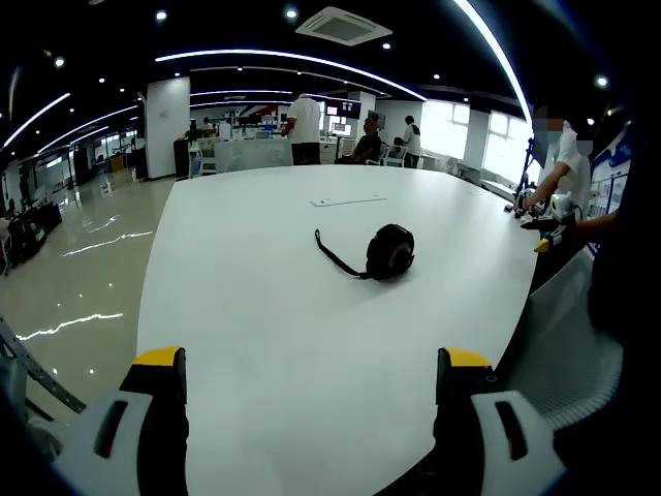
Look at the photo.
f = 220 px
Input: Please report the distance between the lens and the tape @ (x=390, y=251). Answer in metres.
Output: 0.332 metres
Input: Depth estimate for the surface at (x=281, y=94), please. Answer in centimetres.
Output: 530.8 centimetres
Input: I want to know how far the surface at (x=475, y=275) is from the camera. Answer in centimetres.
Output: 38.9 centimetres
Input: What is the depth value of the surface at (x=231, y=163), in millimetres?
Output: 1030 millimetres
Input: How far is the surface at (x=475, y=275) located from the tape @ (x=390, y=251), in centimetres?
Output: 24.1 centimetres
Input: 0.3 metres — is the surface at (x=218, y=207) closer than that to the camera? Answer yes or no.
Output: No
